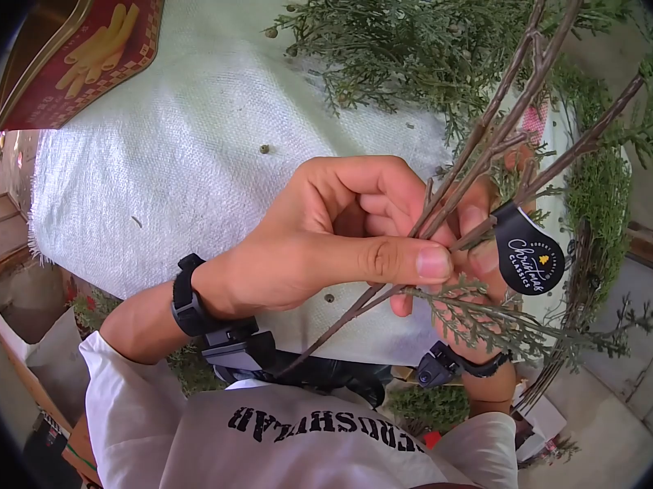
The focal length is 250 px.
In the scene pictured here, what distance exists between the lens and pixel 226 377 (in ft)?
1.245

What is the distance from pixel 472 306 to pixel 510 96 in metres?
0.259

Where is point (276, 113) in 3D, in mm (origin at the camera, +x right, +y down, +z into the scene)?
(-38, -97, 166)

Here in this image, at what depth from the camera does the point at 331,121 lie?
18.1cm

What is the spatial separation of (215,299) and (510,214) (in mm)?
167

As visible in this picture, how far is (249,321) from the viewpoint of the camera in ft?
0.644

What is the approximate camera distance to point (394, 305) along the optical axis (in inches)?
4.78

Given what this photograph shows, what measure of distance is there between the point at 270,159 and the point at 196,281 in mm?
108

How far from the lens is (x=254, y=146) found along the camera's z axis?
0.603 ft

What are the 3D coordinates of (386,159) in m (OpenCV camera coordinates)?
(0.029, -0.041, 0.114)

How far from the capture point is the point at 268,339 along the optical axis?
0.190 m

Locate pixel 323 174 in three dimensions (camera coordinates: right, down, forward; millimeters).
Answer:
(-2, -36, 125)

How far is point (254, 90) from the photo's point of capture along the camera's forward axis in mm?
161

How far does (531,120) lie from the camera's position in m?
0.186

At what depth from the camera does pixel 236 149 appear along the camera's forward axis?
7.15 inches
